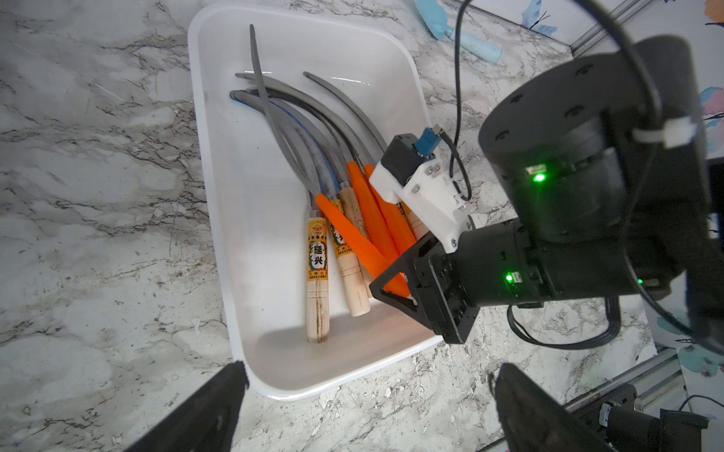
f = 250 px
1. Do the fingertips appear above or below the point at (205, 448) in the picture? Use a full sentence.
The fingertips appear above the point at (205, 448) in the picture.
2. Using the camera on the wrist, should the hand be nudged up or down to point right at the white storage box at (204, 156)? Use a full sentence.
Aiming the end effector at the white storage box at (204, 156) requires, in the camera image, a move up.
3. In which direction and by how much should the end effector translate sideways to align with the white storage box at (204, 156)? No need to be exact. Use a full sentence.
The TCP must translate sideways to align with the white storage box at (204, 156), by 13 cm to the left.
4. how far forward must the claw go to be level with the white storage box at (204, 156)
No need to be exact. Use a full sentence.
For the fingertips to be even with the white storage box at (204, 156), the arm must advance 15 cm.
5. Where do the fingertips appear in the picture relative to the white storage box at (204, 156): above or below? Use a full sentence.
The fingertips appear below the white storage box at (204, 156) in the picture.
